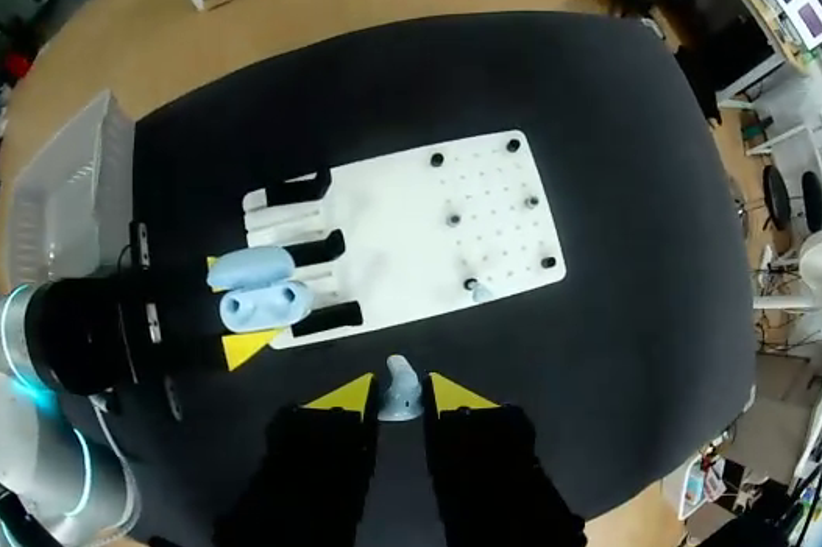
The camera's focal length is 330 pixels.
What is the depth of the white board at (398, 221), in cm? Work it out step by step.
True span ~ 15.9 cm
Opposite edges: (383, 156), (421, 318)
Span in the image = sqrt((421 - 383)**2 + (318 - 156)**2) = 166 px
Distance = focal length * true span / span in the image = 330 * 15.9 / 166 = 31.6 cm
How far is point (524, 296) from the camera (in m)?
0.305
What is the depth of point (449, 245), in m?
0.303
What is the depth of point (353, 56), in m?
0.327
